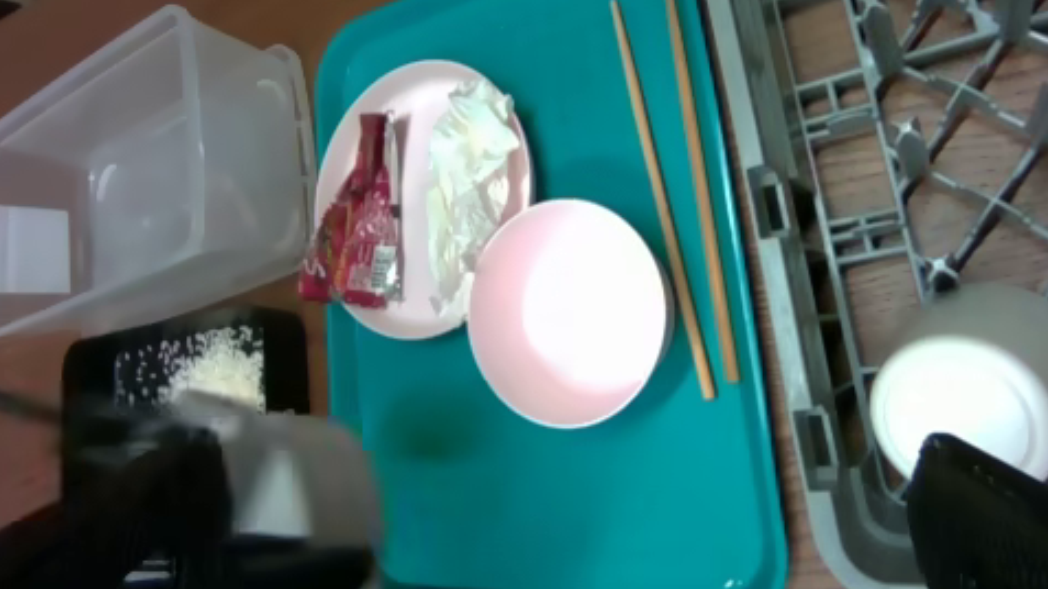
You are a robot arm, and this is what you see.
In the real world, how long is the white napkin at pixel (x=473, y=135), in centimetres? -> about 14.9 centimetres
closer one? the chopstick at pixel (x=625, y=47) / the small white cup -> the small white cup
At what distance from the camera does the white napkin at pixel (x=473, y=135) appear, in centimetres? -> about 43.6 centimetres
